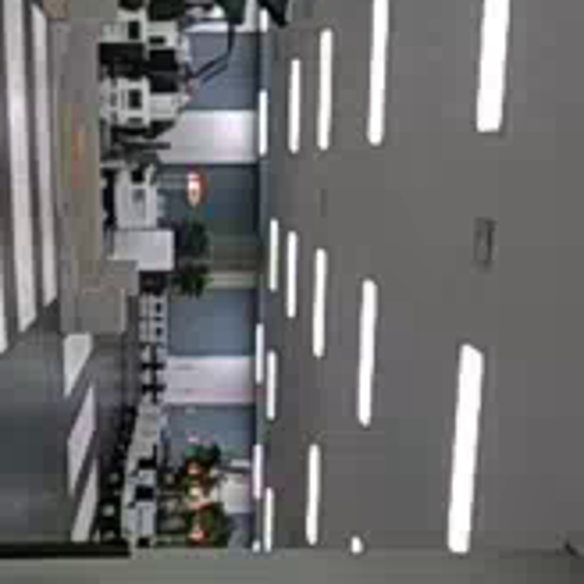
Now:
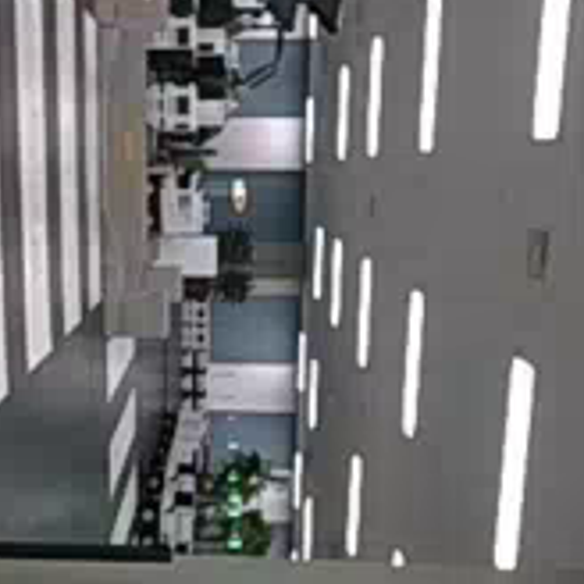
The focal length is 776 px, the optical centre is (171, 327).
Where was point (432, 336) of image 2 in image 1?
[385, 326]
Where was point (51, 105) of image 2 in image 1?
[0, 100]
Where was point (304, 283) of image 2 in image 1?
[260, 275]
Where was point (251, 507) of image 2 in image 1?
[211, 499]
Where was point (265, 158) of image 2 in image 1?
[219, 151]
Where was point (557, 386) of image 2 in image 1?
[505, 373]
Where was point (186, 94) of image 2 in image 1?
[139, 87]
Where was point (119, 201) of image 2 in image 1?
[72, 196]
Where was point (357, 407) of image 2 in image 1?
[314, 398]
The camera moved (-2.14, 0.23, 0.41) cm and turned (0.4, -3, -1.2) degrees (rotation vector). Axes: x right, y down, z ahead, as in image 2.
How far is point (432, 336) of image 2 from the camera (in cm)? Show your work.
Same point in image 1: (385, 326)
Lens distortion: small
Corrected for the turn = (385, 326) rotated by (-0.4, 3, 1.2) degrees = (429, 336)
Disparity in x = 429 - 432 = -3 px, too small to triangulate
Estimated depth ~ 596.5 cm
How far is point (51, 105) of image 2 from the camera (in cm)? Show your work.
Same point in image 1: (0, 100)
Lens distortion: small
Corrected for the turn = (0, 100) rotated by (-0.4, 3, 1.2) degrees = (47, 105)
Disparity in x = 47 - 51 = -4 px, too small to triangulate
Estimated depth ~ 459.3 cm
